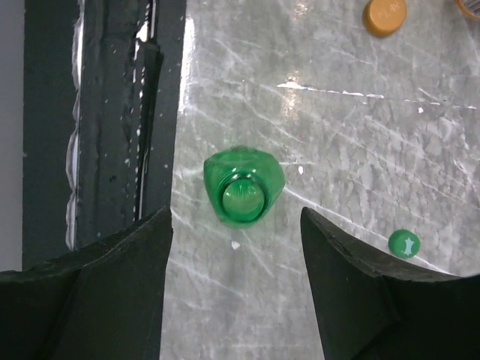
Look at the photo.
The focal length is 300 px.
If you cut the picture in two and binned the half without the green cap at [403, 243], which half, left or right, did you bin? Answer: Left.
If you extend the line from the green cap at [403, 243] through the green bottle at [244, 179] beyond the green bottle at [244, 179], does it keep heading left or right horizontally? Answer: Left.
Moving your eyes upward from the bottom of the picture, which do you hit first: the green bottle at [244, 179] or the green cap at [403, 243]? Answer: The green cap.
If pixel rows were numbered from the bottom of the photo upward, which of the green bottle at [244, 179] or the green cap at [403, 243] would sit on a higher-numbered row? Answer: The green bottle.
